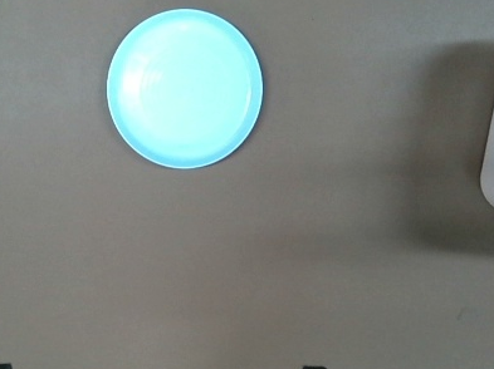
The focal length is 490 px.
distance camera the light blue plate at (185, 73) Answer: Roughly 587 millimeters.
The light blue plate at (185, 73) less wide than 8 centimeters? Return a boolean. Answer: False
